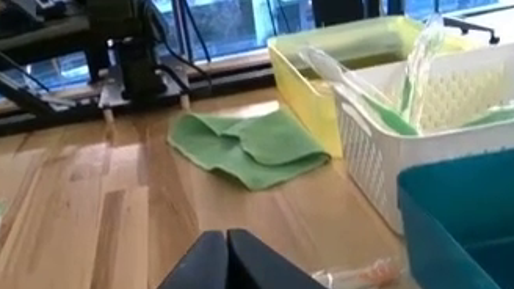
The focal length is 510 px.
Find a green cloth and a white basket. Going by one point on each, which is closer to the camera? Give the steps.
Green cloth: pixel (262, 149), depth ≈ 51.7 cm
White basket: pixel (478, 79), depth ≈ 45.2 cm
Depths: 45.2 < 51.7
Closer to the camera: white basket
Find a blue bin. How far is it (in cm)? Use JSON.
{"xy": [489, 204], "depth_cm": 33.5}
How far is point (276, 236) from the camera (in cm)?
39.8
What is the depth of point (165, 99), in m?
0.70
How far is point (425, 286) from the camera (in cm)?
31.1
